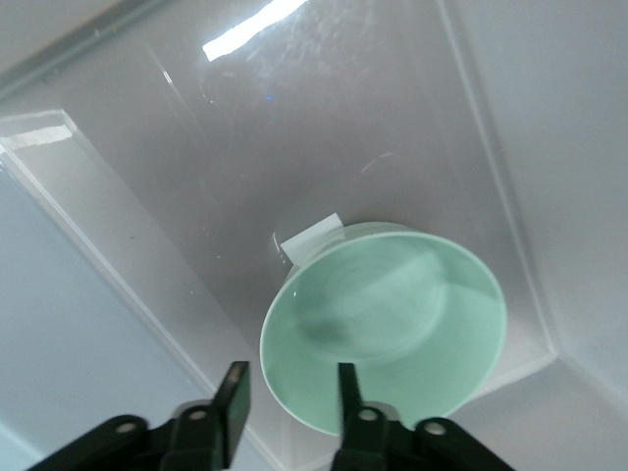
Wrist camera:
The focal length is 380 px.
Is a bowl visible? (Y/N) Y
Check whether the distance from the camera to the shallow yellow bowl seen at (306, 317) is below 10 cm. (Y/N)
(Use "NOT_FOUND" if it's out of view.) NOT_FOUND
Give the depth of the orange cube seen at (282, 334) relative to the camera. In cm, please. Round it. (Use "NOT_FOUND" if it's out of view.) NOT_FOUND
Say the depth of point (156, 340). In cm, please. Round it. 22
